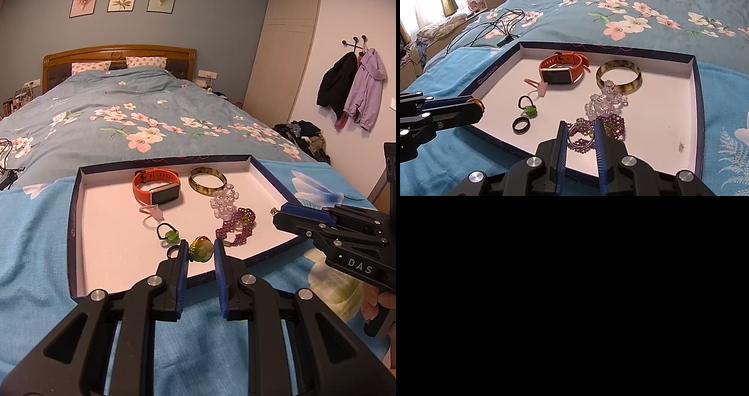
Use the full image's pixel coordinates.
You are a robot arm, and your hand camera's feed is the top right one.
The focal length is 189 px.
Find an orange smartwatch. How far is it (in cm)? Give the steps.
Position in the image: (562, 71)
Endpoints: (538, 68), (585, 68)
Size in the image = 585 - 538 = 47 px
True size ≈ 6.5 cm
Depth = focal length × true size / size in the image = 189 × 6.5 / 47 = 26.1 cm
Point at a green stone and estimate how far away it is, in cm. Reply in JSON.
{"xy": [531, 111], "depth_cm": 22.1}
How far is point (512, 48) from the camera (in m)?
0.324
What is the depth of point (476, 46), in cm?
72.4
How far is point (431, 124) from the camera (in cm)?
10.4
